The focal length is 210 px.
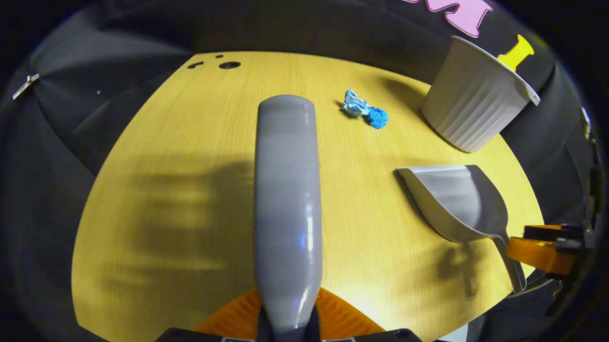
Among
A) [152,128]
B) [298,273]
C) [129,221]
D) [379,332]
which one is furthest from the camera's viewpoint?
[152,128]

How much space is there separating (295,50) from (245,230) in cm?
57.4

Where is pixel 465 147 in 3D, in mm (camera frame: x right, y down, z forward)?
(365, -73, 369)

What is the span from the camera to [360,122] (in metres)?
0.358

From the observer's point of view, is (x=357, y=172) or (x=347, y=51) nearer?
(x=357, y=172)

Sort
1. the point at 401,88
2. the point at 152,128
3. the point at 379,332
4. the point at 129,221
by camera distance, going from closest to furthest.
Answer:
the point at 379,332 < the point at 129,221 < the point at 152,128 < the point at 401,88

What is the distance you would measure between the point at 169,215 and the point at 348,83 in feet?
1.519

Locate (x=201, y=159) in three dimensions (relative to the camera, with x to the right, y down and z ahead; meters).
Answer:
(-0.131, -0.020, 0.246)

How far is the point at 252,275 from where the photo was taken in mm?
171

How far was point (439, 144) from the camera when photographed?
0.376 metres

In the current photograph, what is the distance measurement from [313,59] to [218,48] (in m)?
0.281

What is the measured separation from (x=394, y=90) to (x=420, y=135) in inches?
7.57

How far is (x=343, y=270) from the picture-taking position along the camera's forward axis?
194mm

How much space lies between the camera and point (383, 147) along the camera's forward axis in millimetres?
327

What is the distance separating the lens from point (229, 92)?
13.74 inches

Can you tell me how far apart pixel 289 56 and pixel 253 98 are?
0.282 meters

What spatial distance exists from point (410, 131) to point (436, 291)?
326 mm

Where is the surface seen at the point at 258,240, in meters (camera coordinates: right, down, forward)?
(-0.024, 0.042, 0.103)

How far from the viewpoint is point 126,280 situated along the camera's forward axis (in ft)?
0.432

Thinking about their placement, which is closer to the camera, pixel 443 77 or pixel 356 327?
pixel 356 327

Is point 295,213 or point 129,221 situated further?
point 129,221

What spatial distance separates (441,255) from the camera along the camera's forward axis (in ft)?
0.724

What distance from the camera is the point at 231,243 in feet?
0.617
